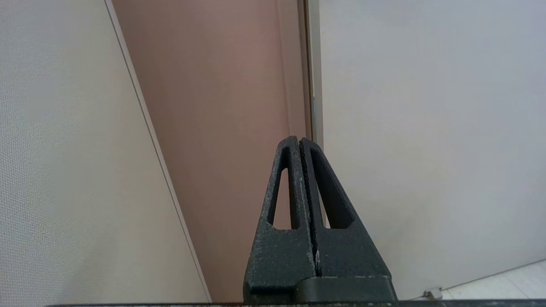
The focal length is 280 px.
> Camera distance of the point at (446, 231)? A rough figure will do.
Approx. 699 mm.
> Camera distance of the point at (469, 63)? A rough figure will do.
Approx. 500 mm.
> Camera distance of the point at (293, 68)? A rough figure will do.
Approx. 492 mm.
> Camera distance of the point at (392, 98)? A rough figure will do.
Approx. 505 mm.
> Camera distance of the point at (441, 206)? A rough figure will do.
Approx. 653 mm.
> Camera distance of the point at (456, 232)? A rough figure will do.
Approx. 709 mm.
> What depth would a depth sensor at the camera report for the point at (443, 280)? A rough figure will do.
Approx. 798 mm.
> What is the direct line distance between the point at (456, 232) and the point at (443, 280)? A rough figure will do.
Approx. 189 mm.
